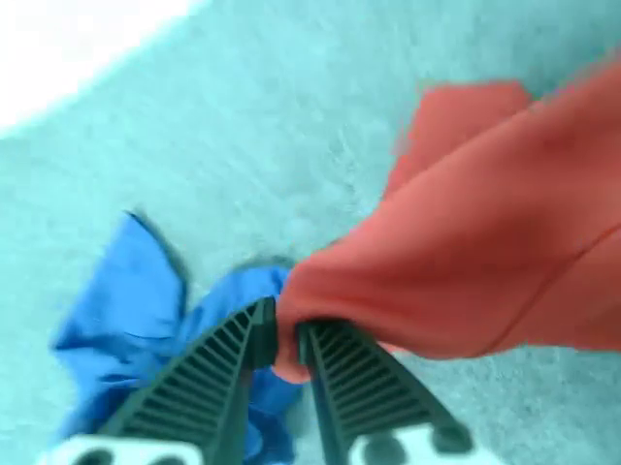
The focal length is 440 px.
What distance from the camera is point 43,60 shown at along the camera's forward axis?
18.19 inches

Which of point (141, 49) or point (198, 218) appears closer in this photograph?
point (198, 218)

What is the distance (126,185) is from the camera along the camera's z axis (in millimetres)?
389

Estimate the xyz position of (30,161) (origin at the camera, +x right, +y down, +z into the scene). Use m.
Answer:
(-0.286, -0.074, 0.451)

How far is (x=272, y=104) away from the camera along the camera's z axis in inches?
13.41

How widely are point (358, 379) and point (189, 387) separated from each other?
0.035m

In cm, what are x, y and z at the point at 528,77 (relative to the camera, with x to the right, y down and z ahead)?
(13.3, -9.5, 26.7)

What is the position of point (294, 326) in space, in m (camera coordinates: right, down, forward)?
(-0.004, 0.027, 0.126)

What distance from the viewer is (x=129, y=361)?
33.0cm

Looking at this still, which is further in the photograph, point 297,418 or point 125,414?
point 297,418

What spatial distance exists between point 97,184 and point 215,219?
5.52 inches

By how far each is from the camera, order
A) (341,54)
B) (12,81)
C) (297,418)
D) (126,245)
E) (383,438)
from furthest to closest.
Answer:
(12,81), (126,245), (341,54), (297,418), (383,438)

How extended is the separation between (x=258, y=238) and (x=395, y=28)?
0.587ft

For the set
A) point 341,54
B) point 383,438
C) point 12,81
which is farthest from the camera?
point 12,81

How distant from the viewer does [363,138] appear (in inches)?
11.99

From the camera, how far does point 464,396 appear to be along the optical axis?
250mm

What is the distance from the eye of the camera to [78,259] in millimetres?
397

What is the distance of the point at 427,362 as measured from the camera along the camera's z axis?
10.27 inches

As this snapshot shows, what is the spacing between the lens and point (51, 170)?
0.435 m

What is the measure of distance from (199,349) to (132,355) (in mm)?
266

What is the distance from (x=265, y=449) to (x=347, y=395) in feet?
0.630

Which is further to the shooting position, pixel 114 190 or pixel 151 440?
pixel 114 190

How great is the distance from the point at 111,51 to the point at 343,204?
0.300 m
